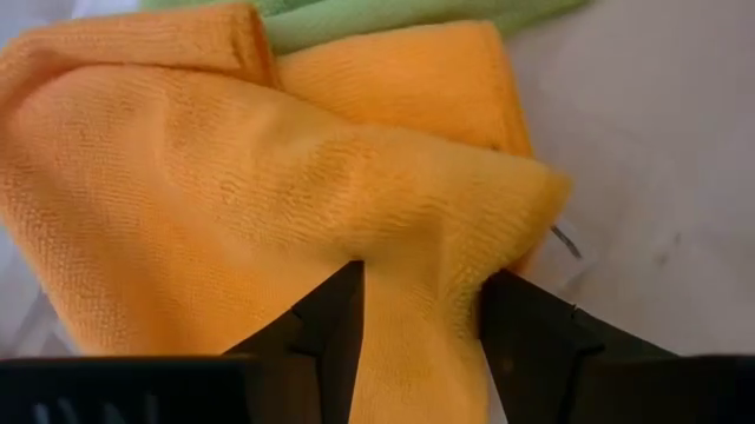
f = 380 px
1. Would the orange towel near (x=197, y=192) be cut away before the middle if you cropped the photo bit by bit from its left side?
yes
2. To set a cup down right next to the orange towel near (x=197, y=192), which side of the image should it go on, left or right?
left
